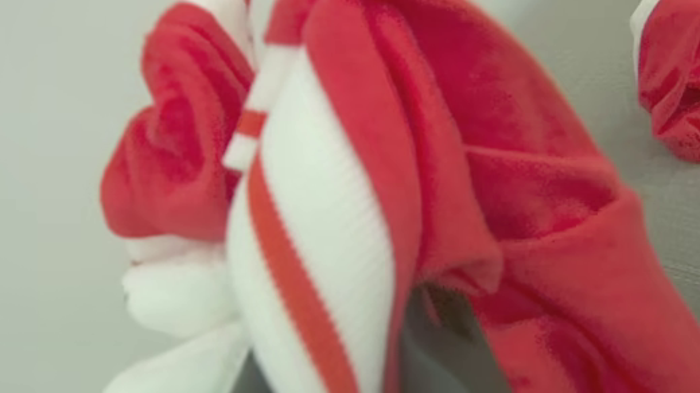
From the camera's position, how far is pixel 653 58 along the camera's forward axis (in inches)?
16.33

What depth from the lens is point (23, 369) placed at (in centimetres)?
51.5

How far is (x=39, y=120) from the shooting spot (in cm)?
47.3

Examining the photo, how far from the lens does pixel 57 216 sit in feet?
1.645

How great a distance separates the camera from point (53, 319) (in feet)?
1.714

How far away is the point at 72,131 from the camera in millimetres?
488

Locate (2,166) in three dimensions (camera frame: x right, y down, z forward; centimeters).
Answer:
(-24.3, -2.1, 46.7)

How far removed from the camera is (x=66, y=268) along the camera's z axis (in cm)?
51.8

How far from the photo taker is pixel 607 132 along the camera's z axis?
20.27 inches

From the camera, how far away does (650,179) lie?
47.5 centimetres
